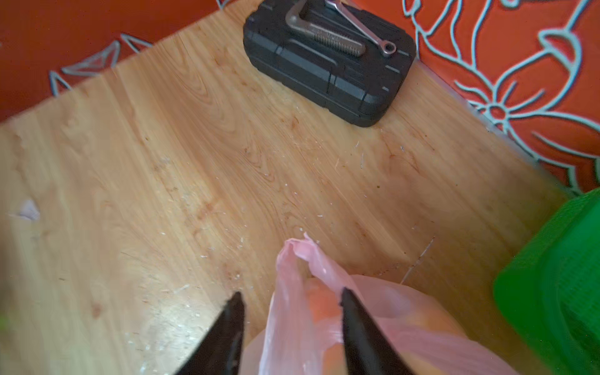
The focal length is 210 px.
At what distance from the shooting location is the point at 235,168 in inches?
12.56

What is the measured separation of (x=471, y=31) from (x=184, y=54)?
47.5 cm

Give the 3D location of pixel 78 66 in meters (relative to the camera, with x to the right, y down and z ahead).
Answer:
(-0.402, -0.201, 0.393)

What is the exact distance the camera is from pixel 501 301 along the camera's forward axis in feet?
0.784

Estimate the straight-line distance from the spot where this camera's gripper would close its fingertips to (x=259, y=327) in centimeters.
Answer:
20.2

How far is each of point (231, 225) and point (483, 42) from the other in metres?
0.445

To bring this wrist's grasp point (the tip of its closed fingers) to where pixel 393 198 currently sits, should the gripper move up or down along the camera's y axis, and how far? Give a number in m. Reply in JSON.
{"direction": "up", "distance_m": 0.027}

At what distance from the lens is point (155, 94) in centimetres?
36.4

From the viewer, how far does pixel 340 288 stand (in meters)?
0.146

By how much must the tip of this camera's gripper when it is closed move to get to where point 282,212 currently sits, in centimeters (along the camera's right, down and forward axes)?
(-1.3, -0.9, 20.3)

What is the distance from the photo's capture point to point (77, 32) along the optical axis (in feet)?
1.183

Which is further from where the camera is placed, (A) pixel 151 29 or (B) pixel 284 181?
(A) pixel 151 29

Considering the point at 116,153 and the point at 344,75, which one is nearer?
the point at 344,75

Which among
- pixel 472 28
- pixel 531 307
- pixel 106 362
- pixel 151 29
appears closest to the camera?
pixel 531 307

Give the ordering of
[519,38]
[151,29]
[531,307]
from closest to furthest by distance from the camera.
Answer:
1. [531,307]
2. [519,38]
3. [151,29]

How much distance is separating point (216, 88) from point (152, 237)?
0.795 feet

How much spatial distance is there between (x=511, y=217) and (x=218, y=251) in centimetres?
40.2

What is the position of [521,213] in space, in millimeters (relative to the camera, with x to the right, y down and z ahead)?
(315, 42, 290)

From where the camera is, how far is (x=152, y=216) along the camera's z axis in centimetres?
30.0

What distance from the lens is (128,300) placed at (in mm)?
267

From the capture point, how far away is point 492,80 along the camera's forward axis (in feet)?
1.066

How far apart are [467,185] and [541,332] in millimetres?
168

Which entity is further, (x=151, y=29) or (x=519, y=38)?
(x=151, y=29)

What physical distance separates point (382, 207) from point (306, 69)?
21.1cm

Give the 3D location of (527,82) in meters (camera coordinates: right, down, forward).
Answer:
(0.330, -0.130, 0.295)

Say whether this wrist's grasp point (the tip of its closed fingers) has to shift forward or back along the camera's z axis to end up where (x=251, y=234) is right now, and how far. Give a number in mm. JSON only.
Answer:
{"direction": "forward", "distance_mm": 195}

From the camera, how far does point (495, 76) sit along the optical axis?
320 mm
